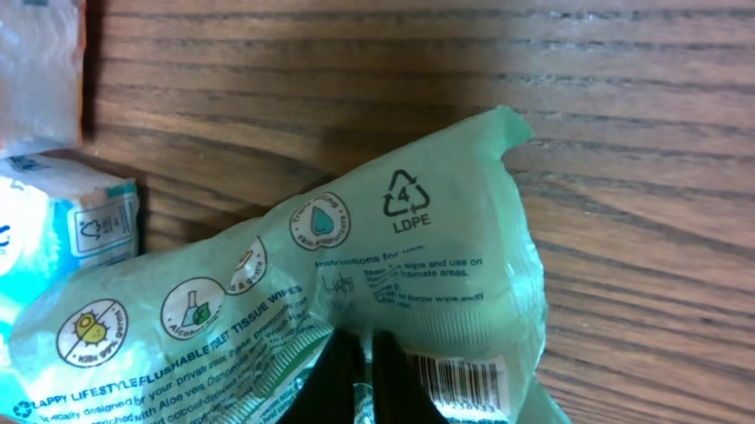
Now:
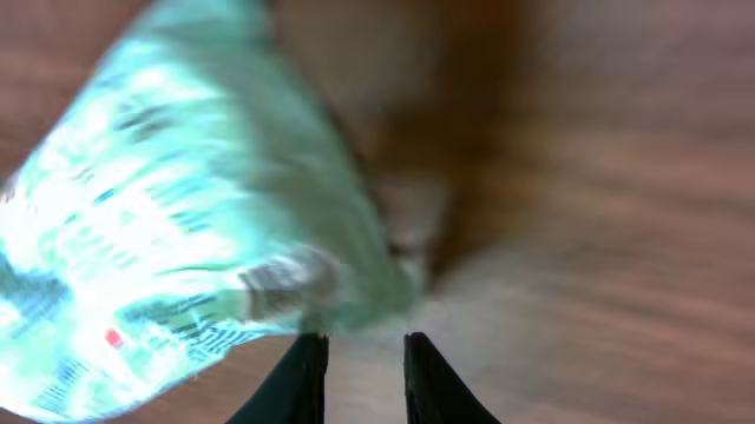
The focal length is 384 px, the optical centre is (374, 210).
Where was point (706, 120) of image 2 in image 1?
out of view
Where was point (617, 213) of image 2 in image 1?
[734, 284]
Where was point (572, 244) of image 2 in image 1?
[689, 313]
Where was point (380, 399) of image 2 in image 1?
out of view
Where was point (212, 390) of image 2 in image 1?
out of view
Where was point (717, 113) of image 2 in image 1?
out of view
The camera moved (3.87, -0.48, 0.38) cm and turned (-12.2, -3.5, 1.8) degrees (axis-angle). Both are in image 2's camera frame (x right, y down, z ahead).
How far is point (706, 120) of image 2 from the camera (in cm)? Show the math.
In image 1: out of view, so can't triangulate
Estimated depth ~ 7.0 cm
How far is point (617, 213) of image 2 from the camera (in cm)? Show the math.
In image 1: (734, 284)
Lens distortion: small
With the camera's turn undone = (734, 284) rotated by (12.2, 3.5, -1.8) degrees = (776, 191)
Shift in x = 776 - 617 = 159 px
Pixels from centre = 776 - 374 = 402 px
Depth = (focal length * move right - pixels from centre * move ahead) / shift = (384 * 3.87 - 402 * 0.38) / 159 = (1486.08 - 152.76) / 159 = 1333.32 / 159 = 8.4 cm
